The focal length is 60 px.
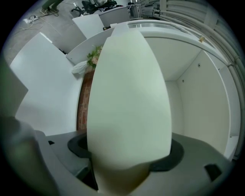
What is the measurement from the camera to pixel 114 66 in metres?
0.08

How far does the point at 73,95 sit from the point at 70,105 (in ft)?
0.34

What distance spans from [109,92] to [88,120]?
44 mm

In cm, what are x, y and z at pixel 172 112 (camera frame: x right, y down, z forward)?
(25.5, 7.2, 23.4)

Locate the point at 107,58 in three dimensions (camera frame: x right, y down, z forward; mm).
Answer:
(-27, -70, 88)

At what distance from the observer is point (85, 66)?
41.1cm

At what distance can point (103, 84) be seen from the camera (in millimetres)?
74

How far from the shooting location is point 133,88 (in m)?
0.07

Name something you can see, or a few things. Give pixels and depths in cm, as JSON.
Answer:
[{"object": "slab", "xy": [130, 88], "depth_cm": 7.0}]

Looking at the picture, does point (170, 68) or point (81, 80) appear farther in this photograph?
point (81, 80)

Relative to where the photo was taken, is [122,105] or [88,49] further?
[88,49]

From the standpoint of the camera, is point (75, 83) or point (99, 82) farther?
point (75, 83)

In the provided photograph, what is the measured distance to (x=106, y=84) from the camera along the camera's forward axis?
74 millimetres

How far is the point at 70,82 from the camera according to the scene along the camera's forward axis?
45.0cm

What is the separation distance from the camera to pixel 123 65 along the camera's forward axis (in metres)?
0.08

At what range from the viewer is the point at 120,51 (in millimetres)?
93

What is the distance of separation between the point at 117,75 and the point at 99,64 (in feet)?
0.14

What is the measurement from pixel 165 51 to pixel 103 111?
229 mm
